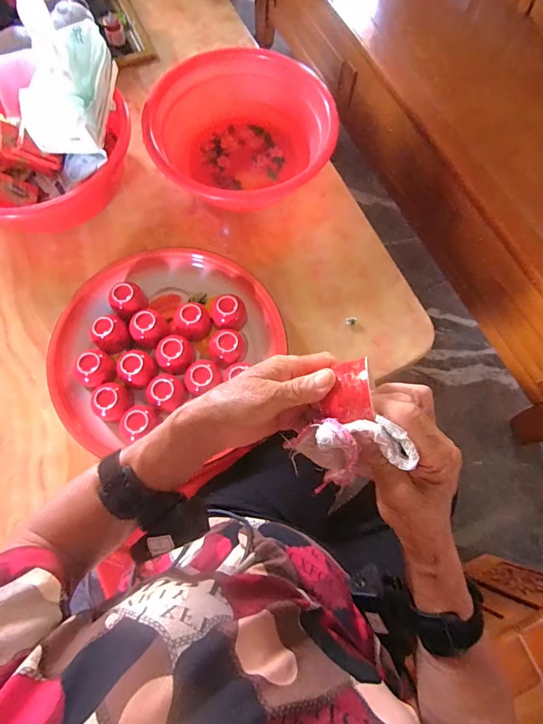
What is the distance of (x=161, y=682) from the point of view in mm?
200

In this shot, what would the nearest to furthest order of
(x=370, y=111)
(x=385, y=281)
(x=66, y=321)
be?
(x=66, y=321)
(x=385, y=281)
(x=370, y=111)

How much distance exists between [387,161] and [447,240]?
352 mm

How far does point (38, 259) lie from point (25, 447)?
0.30m

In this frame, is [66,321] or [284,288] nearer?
[66,321]

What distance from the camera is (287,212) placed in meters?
0.71

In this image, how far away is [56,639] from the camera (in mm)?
244

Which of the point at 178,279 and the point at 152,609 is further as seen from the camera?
the point at 178,279

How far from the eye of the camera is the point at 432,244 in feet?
3.97

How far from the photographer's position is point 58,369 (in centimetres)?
57.0

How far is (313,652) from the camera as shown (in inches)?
11.50

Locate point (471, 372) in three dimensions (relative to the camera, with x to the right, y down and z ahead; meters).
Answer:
(0.620, 0.033, 1.237)

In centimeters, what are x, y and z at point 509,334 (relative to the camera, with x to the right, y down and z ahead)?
(62.3, -7.3, 104.6)

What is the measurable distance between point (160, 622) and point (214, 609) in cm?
3.9

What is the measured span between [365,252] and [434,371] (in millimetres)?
653

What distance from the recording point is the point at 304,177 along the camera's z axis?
628mm

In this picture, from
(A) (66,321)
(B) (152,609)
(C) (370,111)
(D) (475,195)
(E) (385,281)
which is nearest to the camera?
(B) (152,609)

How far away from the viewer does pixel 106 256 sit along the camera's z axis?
0.67 metres

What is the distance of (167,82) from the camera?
65.5 centimetres

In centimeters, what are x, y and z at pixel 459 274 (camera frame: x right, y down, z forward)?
(53.7, -25.1, 114.3)

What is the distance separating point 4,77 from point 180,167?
290 millimetres

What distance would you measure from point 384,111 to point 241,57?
681 mm

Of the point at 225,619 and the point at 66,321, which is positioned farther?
the point at 66,321
